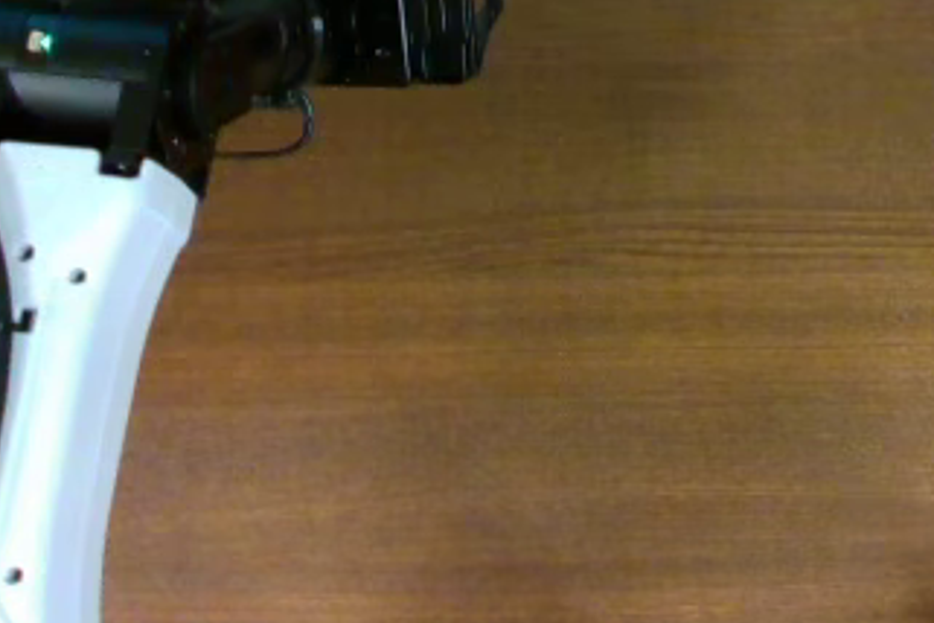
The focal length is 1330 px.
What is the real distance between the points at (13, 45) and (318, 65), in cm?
15.9
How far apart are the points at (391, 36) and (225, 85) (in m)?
0.133
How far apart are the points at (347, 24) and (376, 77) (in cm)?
2.8
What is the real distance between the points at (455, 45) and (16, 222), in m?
0.233
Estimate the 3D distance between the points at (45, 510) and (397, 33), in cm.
26.8
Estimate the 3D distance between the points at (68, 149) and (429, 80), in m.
0.212
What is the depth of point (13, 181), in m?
0.432
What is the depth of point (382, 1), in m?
0.600
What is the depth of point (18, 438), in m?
0.408
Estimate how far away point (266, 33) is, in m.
0.543
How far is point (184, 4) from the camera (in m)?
0.458
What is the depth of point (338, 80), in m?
0.618
